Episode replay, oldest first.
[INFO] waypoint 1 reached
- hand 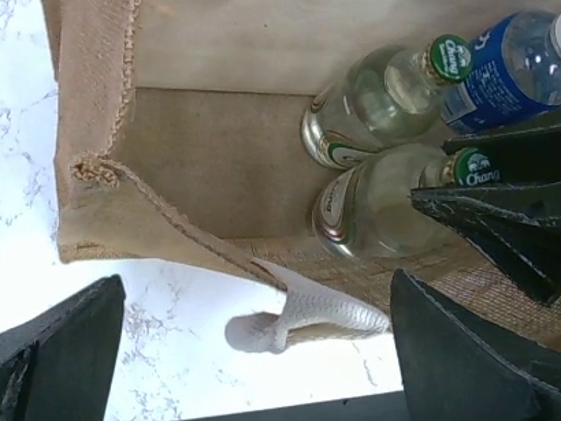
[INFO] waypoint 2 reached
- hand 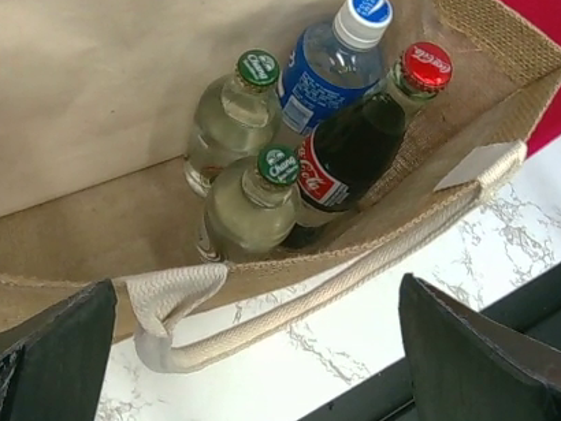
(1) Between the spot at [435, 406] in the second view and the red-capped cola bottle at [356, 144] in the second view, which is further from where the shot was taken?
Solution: the red-capped cola bottle at [356, 144] in the second view
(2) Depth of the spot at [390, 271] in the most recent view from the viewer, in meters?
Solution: 0.507 meters
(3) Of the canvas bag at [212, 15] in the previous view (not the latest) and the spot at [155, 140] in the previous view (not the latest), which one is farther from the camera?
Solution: the spot at [155, 140] in the previous view (not the latest)
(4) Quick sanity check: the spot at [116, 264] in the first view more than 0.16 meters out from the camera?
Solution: yes
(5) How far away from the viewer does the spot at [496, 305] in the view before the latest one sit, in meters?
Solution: 0.265 meters
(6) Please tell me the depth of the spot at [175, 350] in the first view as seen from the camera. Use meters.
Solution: 0.392 meters
